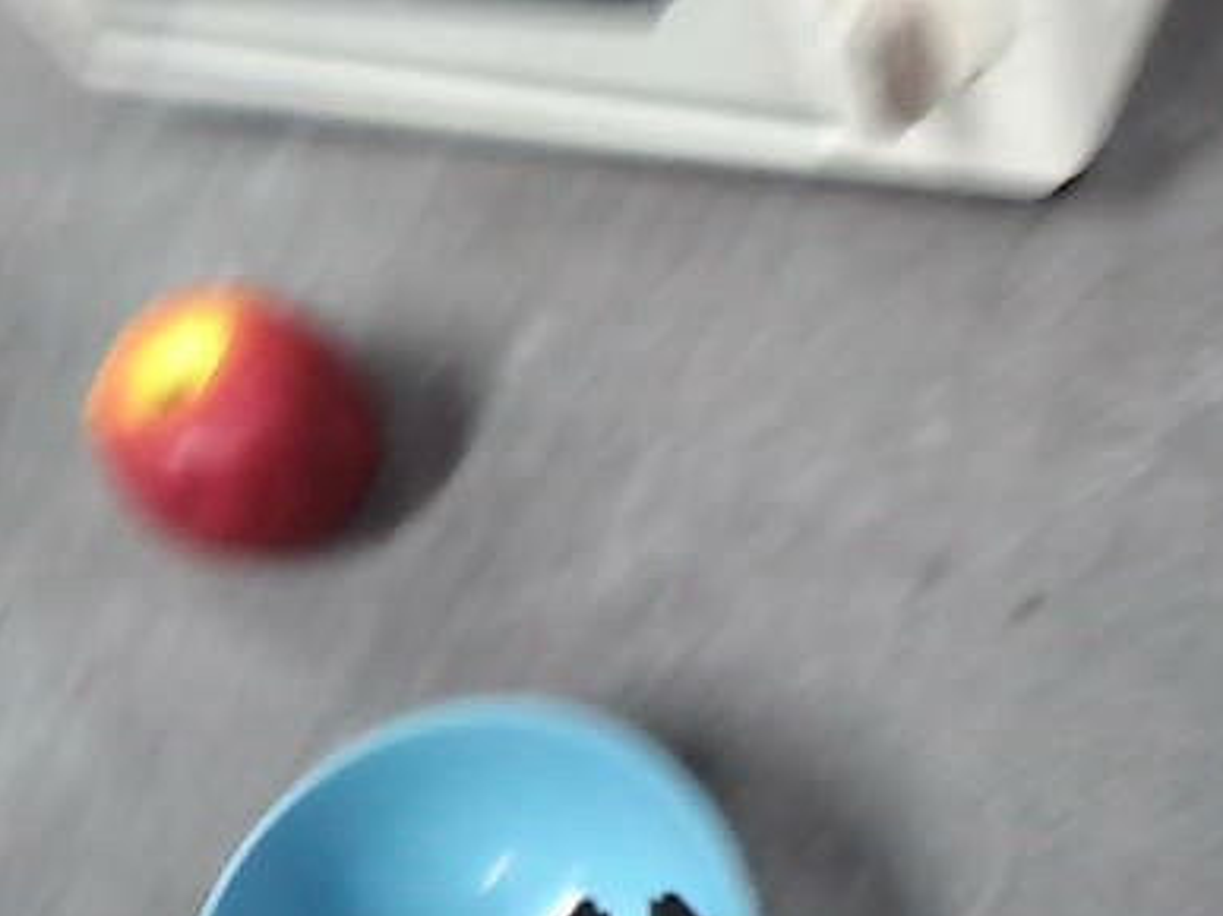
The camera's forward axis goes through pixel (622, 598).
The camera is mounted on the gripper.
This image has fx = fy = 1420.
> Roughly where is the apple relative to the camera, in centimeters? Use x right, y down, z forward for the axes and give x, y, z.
(-9.9, -4.5, 35.9)
